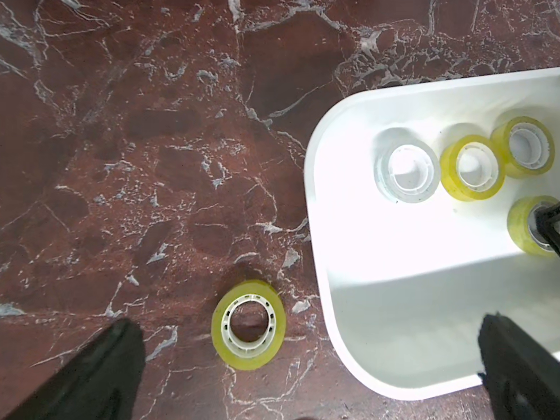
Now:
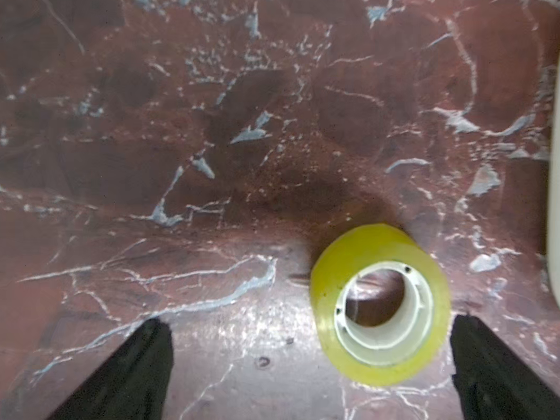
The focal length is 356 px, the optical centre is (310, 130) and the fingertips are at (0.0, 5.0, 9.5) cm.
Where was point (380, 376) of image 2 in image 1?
[249, 365]
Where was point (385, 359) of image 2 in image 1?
[251, 354]
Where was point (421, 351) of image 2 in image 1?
[269, 349]
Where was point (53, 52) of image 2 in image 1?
[53, 234]
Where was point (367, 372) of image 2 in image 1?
[242, 362]
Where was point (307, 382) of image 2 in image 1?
[203, 403]
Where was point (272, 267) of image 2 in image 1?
[174, 332]
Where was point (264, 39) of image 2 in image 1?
[161, 206]
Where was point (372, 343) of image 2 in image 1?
[245, 347]
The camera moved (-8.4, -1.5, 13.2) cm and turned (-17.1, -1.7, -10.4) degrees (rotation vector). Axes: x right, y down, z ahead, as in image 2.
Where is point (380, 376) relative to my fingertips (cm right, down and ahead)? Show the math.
In image 1: (249, 365)
Lens distortion: small
Corrected for the turn = (249, 365) rotated by (17.1, 1.7, 10.4) degrees = (240, 223)
Parallax in y = 223 - 376 = -153 px
Pixels from centre = 223 - 130 = 93 px
Depth = (focal length × move down - pixels from centre × move ahead) / parallax = (356 × (-1.5) - 93 × 13.2) / (-153) = (-534 - 1227.6) / (-153) = -1761.6 / (-153) = 11.5 cm
Right of the camera ≈ 2.3 cm
Down from the camera ≈ 7.5 cm
Offset = (right, down, depth) - fingertips = (2.3, 7.5, 11.5) - (0.0, 5.0, 9.5) = (2.3, 2.5, 2.0) cm
If I closed now, would that point be between the fingertips? no
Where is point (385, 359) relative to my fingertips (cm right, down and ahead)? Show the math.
In image 1: (251, 354)
Lens distortion: small
Corrected for the turn = (251, 354) rotated by (17.1, 1.7, 10.4) degrees = (243, 215)
Parallax in y = 215 - 359 = -144 px
Pixels from centre = 215 - 130 = 85 px
Depth = (focal length × move down - pixels from centre × move ahead) / parallax = (356 × (-1.5) - 85 × 13.2) / (-144) = (-534 - 1122) / (-144) = -1656 / (-144) = 11.5 cm
Right of the camera ≈ 2.4 cm
Down from the camera ≈ 6.9 cm
Offset = (right, down, depth) - fingertips = (2.4, 6.9, 11.5) - (0.0, 5.0, 9.5) = (2.4, 1.9, 2.0) cm
If I closed now, would that point be between the fingertips? no
